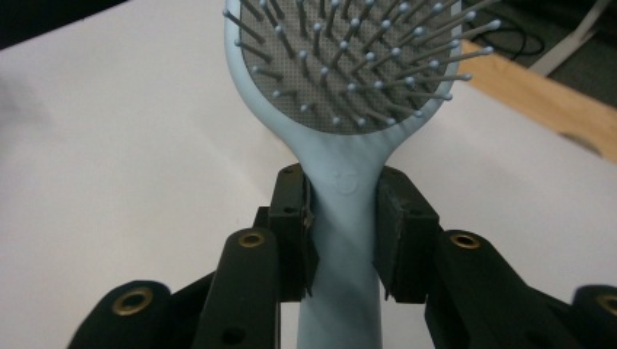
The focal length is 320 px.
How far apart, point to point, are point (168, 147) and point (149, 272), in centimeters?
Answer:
About 12.0 cm
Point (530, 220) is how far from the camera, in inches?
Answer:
About 9.7 in
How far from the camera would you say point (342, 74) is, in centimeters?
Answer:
About 7.7 cm
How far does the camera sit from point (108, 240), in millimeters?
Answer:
About 250 mm
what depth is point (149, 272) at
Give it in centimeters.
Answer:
About 23.4 cm
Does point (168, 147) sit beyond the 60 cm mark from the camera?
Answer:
No
